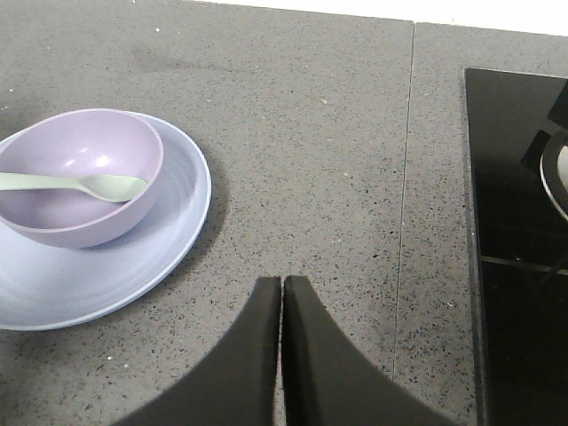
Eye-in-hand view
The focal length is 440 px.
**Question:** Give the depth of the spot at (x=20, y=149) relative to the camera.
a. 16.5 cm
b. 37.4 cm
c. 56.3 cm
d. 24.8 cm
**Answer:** b

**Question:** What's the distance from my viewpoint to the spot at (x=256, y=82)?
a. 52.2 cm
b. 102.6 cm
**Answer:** a

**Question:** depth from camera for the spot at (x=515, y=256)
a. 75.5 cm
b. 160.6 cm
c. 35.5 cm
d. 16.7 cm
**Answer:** c

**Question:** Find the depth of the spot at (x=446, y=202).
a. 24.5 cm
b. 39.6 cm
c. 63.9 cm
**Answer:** b

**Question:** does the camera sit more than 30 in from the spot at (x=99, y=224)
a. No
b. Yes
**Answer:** a

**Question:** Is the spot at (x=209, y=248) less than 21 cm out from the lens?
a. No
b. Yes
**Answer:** a

